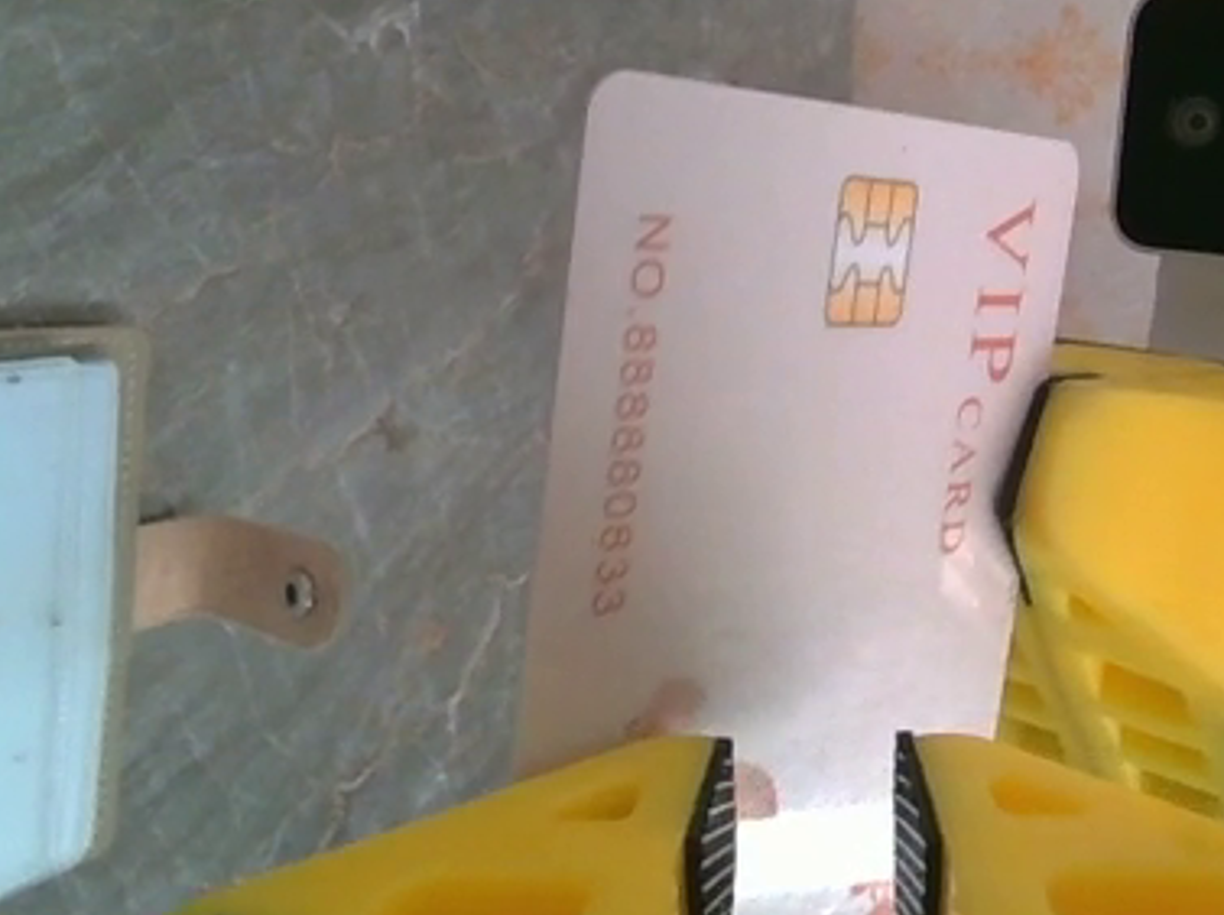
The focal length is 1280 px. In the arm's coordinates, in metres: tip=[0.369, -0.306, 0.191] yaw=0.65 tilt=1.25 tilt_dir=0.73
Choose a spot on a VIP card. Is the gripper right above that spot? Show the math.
VIP card: at (813, 352)
Where the gripper would land: left of the image
Error right in the image: about 0.014 m
Error up in the image: about 0.030 m
Image right, in the arm's axes = (cos(yaw), sin(yaw)) = (cos(0.65), sin(0.65)) = (0.796, 0.605)
Image up, in the arm's axes = (-sin(yaw), cos(yaw)) = (-0.605, 0.796)
Move = error right * image right + error up * image up = 0.014 * (0.796, 0.605) + 0.030 * (-0.605, 0.796) = (-0.007, 0.032) m
New position = tip + move = (0.369, -0.306) + (-0.007, 0.032) = (0.362, -0.274) m
Distance to move = sqrt((-0.007)^2 + 0.032^2) = 0.033 m
Lined up (within 0.02 m)? 0.033 >= 0.02, so no
